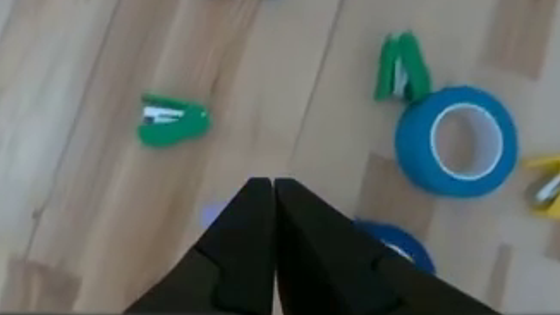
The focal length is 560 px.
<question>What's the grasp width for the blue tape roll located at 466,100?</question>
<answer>2.5 inches</answer>
